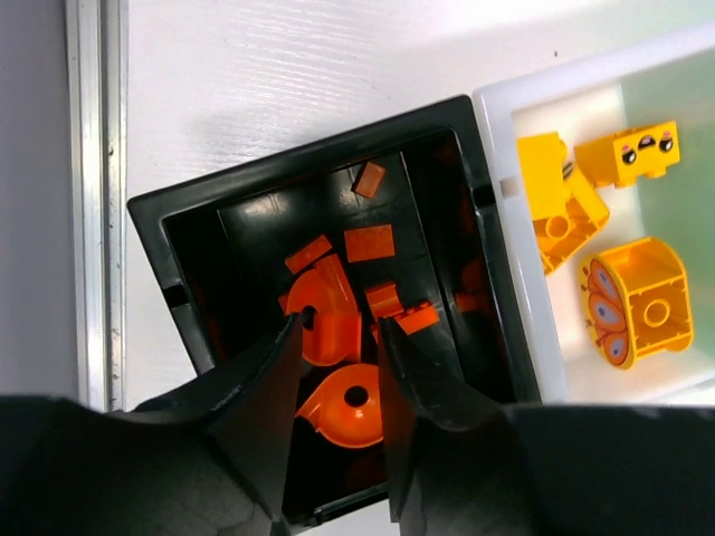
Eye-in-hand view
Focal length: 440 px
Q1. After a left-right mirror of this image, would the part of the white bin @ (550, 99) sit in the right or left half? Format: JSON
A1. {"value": "left"}

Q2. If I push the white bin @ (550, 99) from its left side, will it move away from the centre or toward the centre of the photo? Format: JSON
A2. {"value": "away from the centre"}

